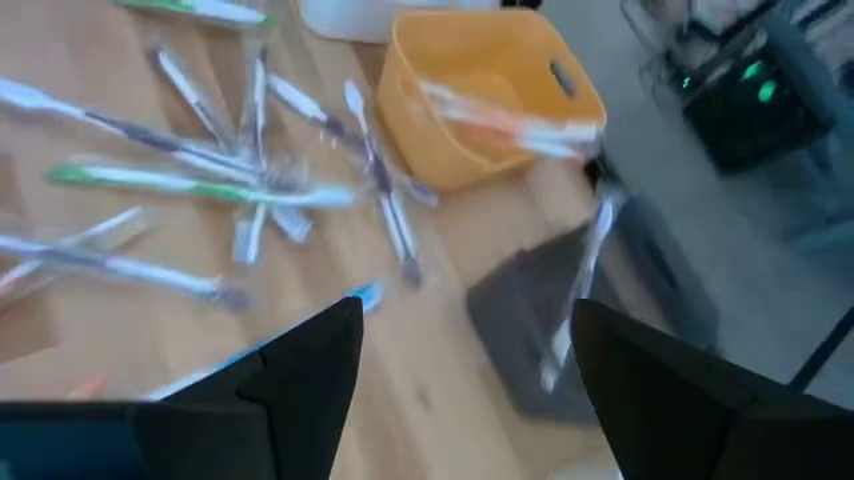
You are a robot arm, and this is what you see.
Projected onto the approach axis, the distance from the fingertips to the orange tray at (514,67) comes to 41.3 cm.
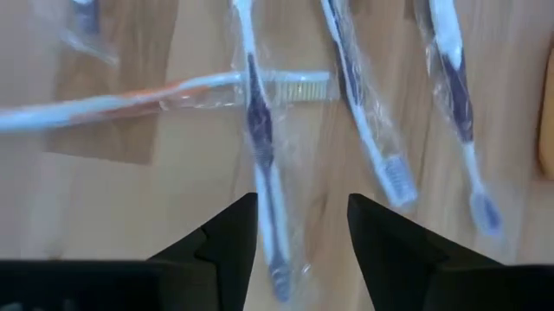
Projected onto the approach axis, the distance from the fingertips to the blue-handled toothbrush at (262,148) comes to 4.6 cm.
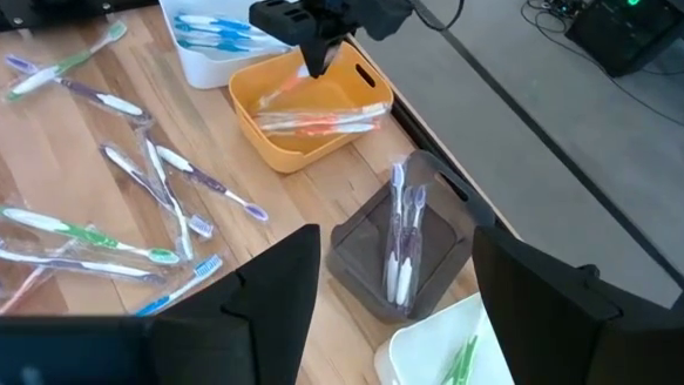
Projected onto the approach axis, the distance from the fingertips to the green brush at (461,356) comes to 22.3 cm.
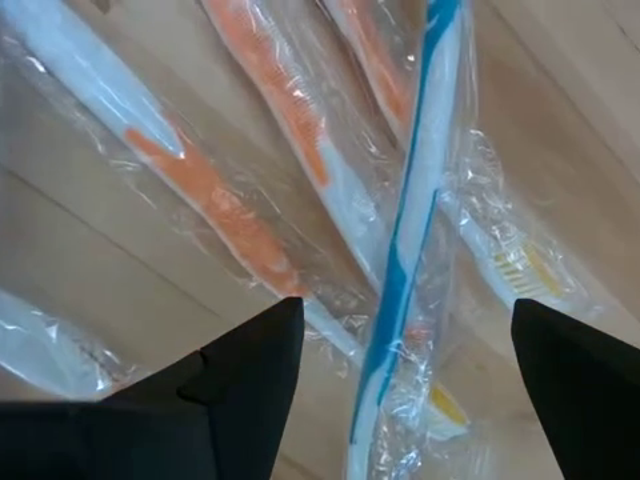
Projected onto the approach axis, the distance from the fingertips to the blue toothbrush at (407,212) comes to 1.1 cm.
